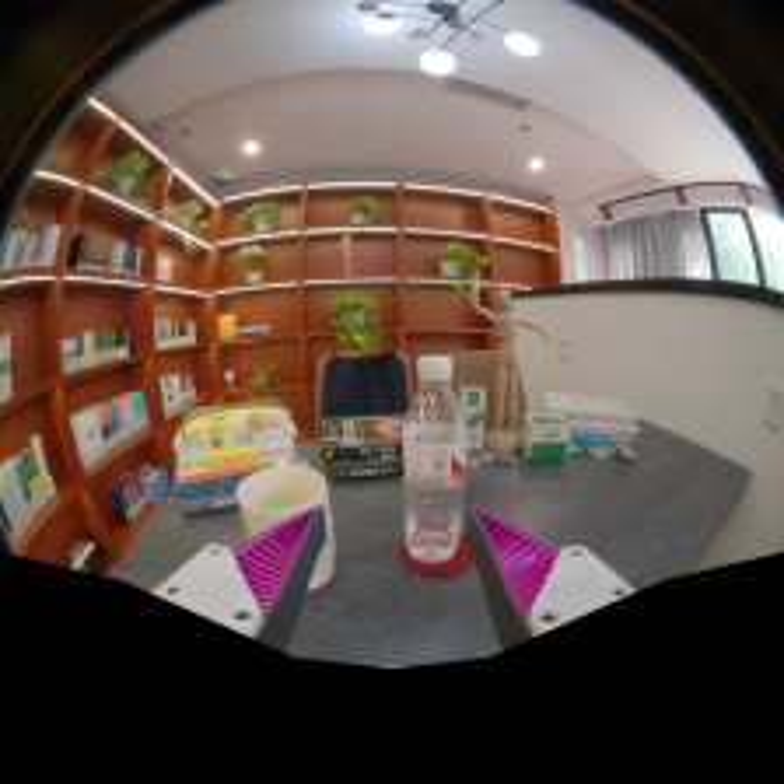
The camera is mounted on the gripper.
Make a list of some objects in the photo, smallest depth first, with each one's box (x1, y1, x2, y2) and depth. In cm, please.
- clear plastic water bottle: [402, 357, 466, 564]; 26.6 cm
- white mug: [238, 466, 336, 592]; 29.0 cm
- red round coaster: [402, 536, 472, 578]; 29.6 cm
- green and white box: [522, 413, 570, 462]; 52.1 cm
- green and white box: [458, 385, 486, 452]; 58.6 cm
- wooden mannequin figure: [469, 280, 550, 452]; 61.4 cm
- green potted plant: [175, 200, 203, 228]; 153.9 cm
- green potted plant: [238, 200, 284, 231]; 202.0 cm
- green potted plant: [231, 245, 266, 284]; 211.4 cm
- green potted plant: [346, 196, 382, 228]; 214.8 cm
- wooden bookshelf: [0, 102, 560, 574]; 216.3 cm
- green potted plant: [329, 290, 382, 350]; 227.5 cm
- green potted plant: [248, 364, 280, 399]; 239.2 cm

